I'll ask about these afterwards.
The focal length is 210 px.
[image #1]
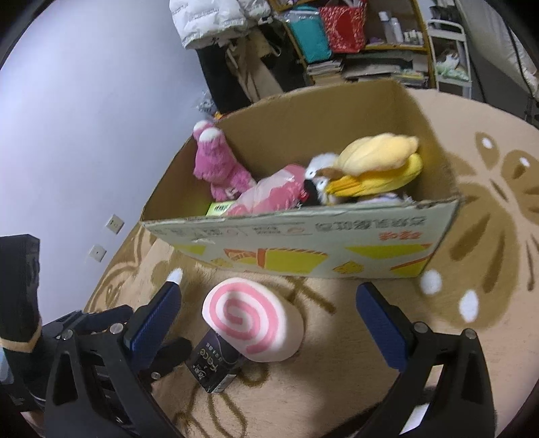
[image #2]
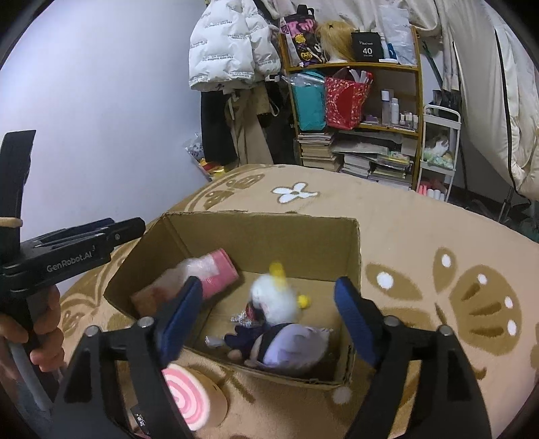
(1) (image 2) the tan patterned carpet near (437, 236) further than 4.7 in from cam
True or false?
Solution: true
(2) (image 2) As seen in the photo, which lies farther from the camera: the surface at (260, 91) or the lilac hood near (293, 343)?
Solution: the surface at (260, 91)
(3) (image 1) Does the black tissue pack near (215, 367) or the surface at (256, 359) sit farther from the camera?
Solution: the black tissue pack near (215, 367)
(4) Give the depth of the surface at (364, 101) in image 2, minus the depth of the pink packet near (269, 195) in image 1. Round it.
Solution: 22 in
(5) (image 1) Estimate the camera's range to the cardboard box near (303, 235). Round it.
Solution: 5 in
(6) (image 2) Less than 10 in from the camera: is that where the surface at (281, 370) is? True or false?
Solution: true
